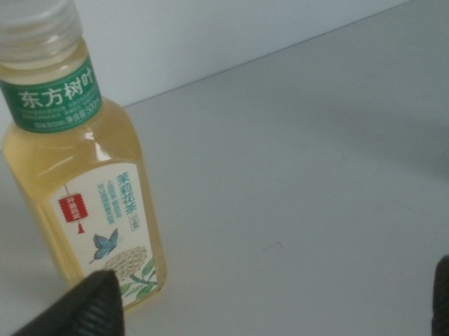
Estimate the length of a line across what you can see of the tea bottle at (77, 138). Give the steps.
Actual size ≈ 6.1 cm
Endpoints: (11, 171), (127, 115)
Size in pixels = √((127 − 11)² + (171 − 115)²) = 129 px
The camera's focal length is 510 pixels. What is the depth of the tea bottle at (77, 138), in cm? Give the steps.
Distance from the camera = focal length × actual size / size in pixels = 510 × 6.1 / 129 = 24.1 cm
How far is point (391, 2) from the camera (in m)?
0.611
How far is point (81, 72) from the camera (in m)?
0.232
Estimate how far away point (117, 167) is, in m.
0.259
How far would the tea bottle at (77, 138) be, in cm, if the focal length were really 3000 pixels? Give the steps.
Distance from the camera = focal length × actual size / size in pixels = 3000 × 6.1 / 129 = 141.9 cm
